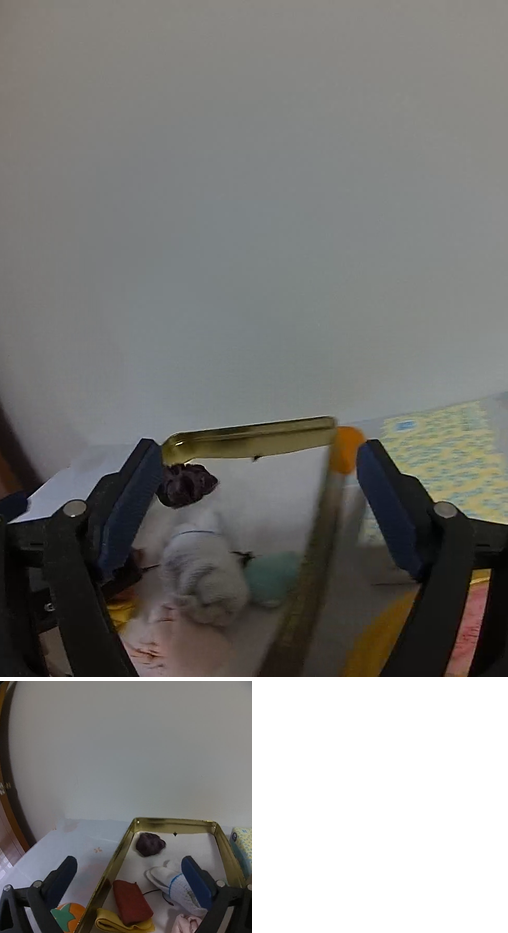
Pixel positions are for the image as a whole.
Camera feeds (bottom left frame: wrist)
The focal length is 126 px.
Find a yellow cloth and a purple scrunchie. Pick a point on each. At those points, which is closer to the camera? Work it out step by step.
Yellow cloth: at (120, 925), depth ≈ 9.6 cm
Purple scrunchie: at (150, 844), depth ≈ 22.0 cm
Depths: 9.6 < 22.0
Closer to the camera: yellow cloth
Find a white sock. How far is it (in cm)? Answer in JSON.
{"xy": [171, 883], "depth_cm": 14.0}
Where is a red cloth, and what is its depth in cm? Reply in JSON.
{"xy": [132, 901], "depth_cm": 13.3}
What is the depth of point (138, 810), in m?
0.353
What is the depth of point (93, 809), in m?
0.394
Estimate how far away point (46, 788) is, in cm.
40.7
